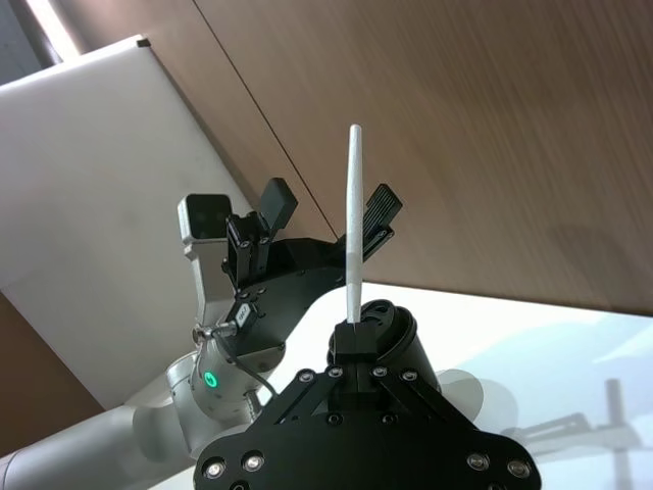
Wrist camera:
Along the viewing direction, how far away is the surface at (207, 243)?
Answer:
0.34 m
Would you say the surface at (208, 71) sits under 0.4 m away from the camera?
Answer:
No
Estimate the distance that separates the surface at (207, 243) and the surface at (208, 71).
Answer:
0.50 m
